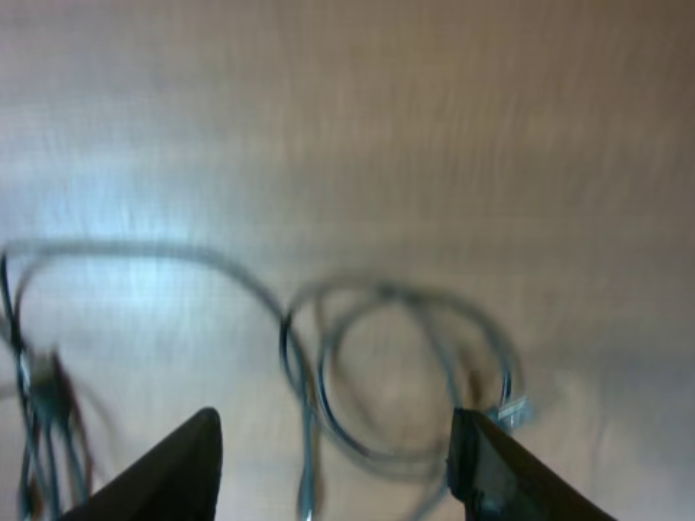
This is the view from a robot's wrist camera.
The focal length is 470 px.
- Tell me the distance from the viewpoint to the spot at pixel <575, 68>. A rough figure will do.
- About 20 cm from the camera.
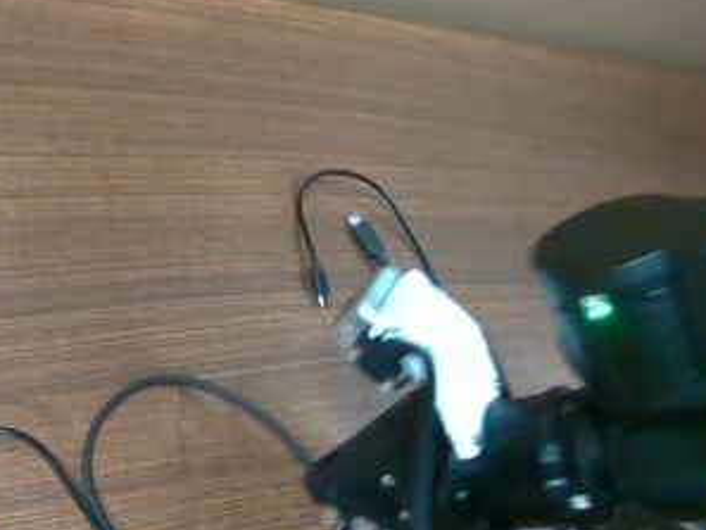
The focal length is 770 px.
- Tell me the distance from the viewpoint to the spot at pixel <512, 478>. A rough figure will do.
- About 32 cm from the camera.
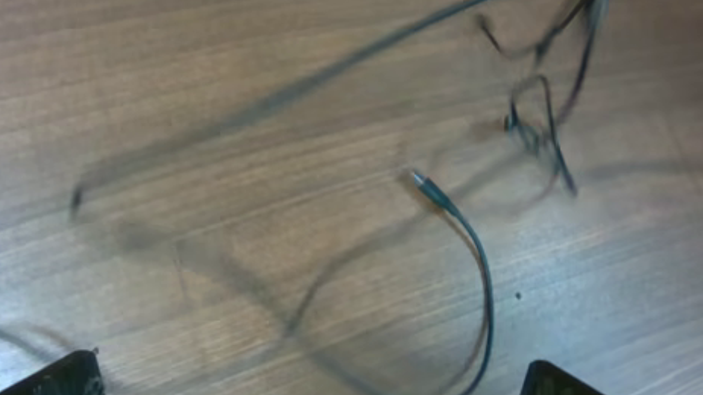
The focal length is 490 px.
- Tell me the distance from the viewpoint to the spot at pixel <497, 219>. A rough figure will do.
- About 42 cm from the camera.
